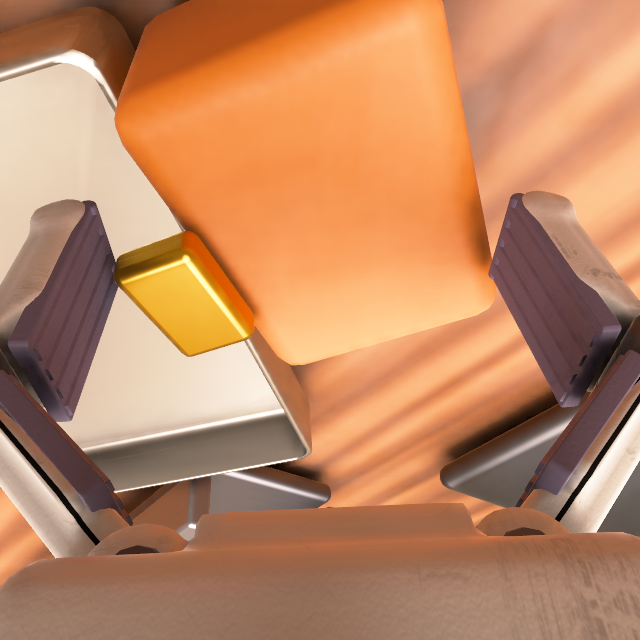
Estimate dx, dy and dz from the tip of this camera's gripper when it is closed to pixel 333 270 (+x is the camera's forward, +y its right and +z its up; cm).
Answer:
(0.5, 0.6, -0.8)

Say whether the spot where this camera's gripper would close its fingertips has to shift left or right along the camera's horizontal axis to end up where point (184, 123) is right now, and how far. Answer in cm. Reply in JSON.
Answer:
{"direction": "left", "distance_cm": 2.4}

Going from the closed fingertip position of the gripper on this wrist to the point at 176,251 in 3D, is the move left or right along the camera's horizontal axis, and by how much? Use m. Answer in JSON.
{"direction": "left", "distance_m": 0.030}

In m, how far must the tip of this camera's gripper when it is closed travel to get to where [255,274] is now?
0.017

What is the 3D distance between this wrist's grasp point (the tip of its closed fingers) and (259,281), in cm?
1.8

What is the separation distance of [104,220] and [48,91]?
0.045 meters

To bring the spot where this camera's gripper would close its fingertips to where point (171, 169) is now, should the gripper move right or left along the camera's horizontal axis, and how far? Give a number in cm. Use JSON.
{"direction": "left", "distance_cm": 2.9}

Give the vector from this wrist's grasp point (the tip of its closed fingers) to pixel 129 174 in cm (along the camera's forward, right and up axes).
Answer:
(3.9, -5.8, 2.5)

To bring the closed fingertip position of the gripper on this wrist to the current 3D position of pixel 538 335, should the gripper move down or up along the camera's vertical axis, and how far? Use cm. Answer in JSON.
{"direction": "down", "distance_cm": 2.4}

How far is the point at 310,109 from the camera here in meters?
0.107

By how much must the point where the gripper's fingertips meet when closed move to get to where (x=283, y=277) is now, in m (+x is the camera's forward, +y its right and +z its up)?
(0.006, -0.007, -0.010)

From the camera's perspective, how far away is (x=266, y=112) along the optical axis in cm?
10.7

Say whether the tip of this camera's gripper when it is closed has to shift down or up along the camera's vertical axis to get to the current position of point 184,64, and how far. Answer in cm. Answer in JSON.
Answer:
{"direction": "up", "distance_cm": 2.9}

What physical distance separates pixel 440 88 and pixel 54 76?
10.7 cm

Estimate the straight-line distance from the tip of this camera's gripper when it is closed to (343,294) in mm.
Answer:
20

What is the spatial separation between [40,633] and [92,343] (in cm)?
7.8

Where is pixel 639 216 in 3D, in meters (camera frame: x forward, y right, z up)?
(0.205, 0.119, 0.039)

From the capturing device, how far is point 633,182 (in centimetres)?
19.3

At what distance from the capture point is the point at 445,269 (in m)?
0.142

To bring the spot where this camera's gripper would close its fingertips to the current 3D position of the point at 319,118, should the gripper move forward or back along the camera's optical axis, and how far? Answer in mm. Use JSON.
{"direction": "back", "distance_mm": 26}
